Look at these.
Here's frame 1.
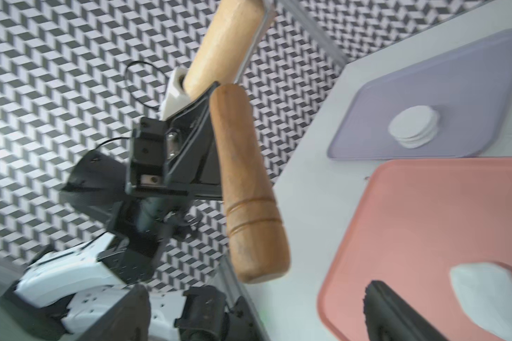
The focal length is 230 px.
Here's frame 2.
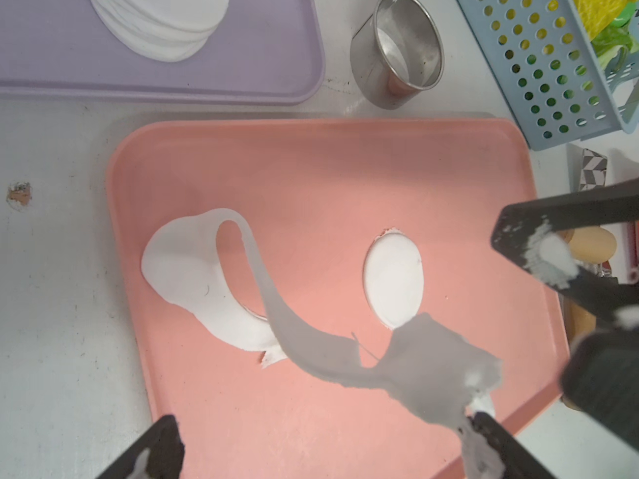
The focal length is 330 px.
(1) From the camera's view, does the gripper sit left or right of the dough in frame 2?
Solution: right
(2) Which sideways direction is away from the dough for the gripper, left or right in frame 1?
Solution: left
